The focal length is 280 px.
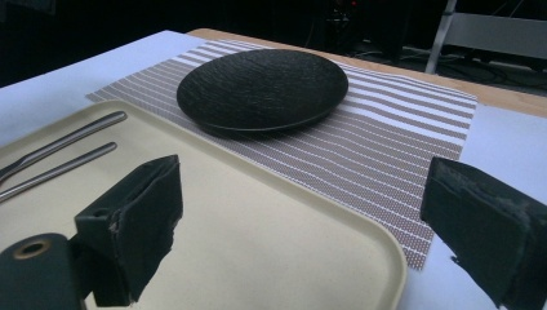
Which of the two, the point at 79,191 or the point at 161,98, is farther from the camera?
the point at 161,98

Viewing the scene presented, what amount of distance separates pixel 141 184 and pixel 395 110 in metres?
0.315

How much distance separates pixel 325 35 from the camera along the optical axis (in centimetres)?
163.9

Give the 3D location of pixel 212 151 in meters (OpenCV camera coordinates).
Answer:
(-0.059, -0.003, 0.273)

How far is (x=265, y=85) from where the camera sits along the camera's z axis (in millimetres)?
366

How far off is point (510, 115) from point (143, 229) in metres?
0.384

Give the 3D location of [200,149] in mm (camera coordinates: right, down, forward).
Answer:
(-72, -5, 281)

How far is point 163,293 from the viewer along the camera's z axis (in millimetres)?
178

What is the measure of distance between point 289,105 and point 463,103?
20.6 cm

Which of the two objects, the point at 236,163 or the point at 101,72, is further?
the point at 101,72

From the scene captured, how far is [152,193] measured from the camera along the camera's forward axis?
7.3 centimetres

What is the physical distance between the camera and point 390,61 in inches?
66.76

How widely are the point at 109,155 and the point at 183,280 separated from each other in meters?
0.169

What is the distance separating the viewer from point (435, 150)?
0.270 m

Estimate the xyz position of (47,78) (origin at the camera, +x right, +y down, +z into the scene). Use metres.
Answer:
(-0.365, -0.124, 0.450)

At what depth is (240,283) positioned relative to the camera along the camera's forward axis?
0.593ft

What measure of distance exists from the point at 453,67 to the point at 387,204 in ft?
6.270

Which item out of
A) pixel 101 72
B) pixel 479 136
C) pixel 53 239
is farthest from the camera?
pixel 101 72

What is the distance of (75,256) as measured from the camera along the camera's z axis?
6.0 cm

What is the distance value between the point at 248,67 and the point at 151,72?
0.528ft

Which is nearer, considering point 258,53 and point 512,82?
point 258,53

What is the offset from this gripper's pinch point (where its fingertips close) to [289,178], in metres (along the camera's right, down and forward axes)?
(0.006, 0.015, 0.138)

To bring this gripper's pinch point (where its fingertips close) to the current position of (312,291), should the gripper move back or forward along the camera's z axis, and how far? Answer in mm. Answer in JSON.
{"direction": "forward", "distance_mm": 62}

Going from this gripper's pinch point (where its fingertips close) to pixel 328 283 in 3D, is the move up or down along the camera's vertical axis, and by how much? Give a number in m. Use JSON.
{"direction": "down", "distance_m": 0.075}

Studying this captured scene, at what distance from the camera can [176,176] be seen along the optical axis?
0.084m

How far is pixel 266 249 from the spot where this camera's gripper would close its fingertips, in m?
0.105

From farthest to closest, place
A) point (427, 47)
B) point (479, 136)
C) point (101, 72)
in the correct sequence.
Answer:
1. point (427, 47)
2. point (101, 72)
3. point (479, 136)
